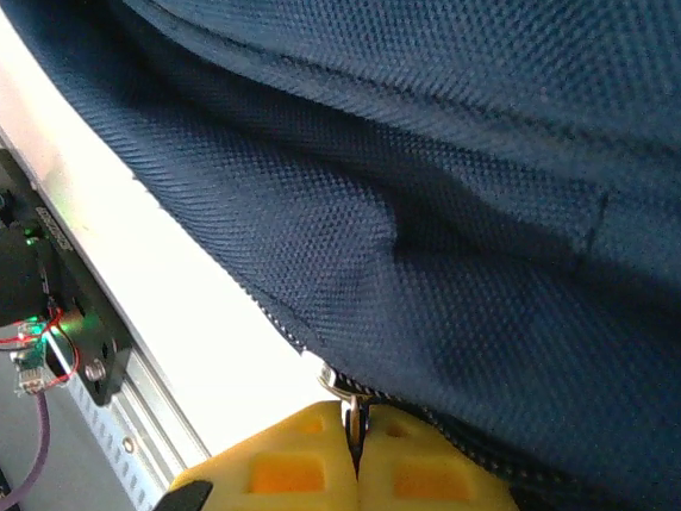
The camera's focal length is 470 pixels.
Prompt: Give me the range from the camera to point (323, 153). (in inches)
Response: 2.8

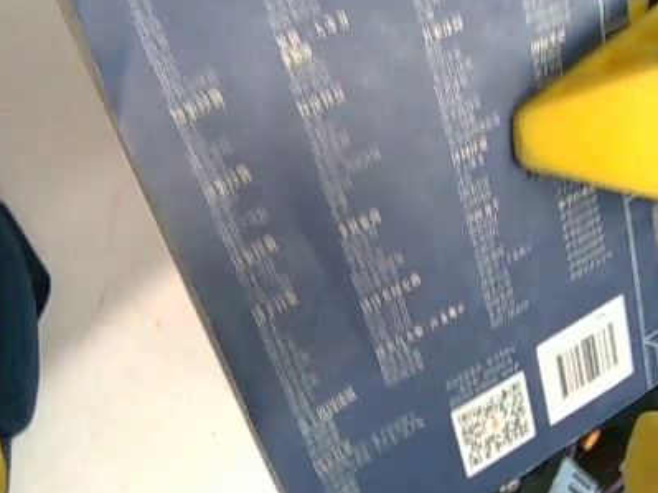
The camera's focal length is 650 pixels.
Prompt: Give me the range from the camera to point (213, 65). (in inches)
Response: 5.0

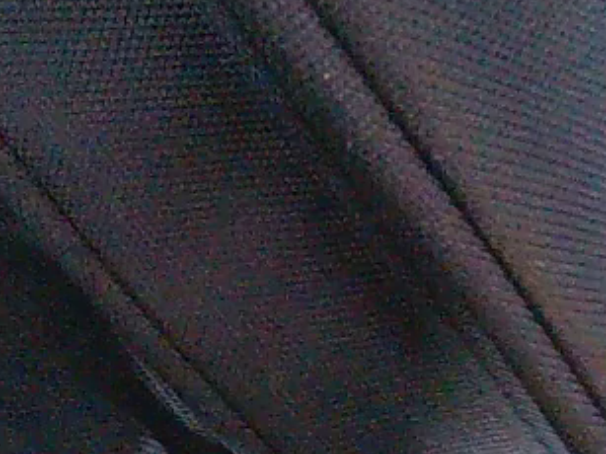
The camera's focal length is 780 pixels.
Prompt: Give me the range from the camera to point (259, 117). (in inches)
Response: 3.0

